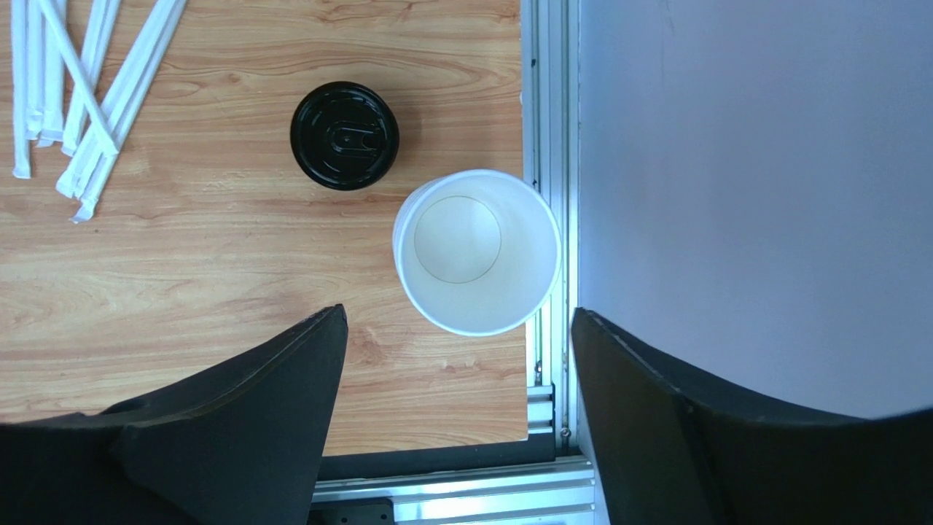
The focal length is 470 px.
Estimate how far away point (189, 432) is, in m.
0.06
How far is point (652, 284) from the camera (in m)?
0.35
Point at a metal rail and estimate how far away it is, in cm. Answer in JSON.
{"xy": [545, 110], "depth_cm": 45.0}
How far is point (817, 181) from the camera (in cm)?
21.5
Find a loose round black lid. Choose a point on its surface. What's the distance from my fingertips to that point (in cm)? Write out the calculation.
Where the fingertips would meet: pixel (458, 315), depth ~ 14.9 cm
Loose round black lid: pixel (344, 135), depth ~ 40.9 cm
Forward = object depth - fingertip depth = 40.9 - 14.9 = 26.0 cm
Right of the fingertips ~ -10.1 cm
Down from the fingertips ~ -12.6 cm
Straight-line distance = sqrt(forward**2 + right**2 + down**2) = sqrt(26.0**2 + (-10.1)**2 + (-12.6)**2) = 30.6 cm
